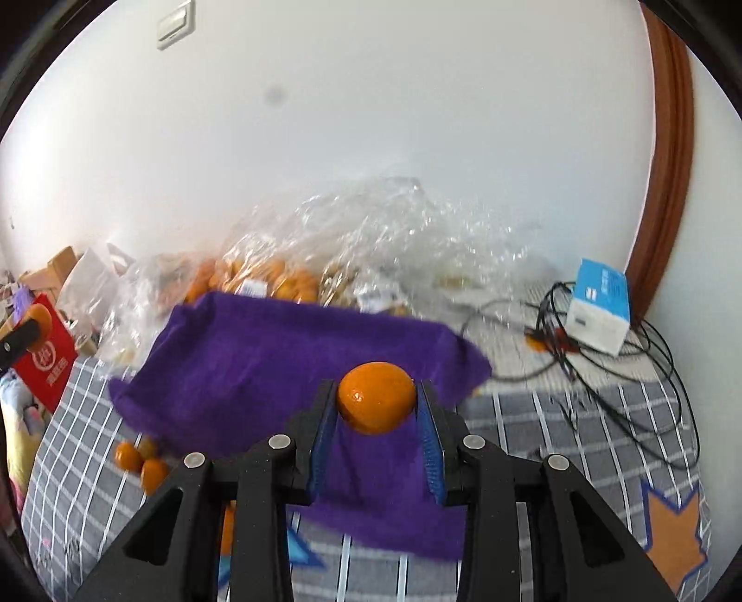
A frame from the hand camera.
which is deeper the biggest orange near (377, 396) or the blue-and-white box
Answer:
blue-and-white box
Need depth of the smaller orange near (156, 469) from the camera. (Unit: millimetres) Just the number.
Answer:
175
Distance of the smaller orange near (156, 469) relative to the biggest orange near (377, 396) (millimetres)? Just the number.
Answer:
242
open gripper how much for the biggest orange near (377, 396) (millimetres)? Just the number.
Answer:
30
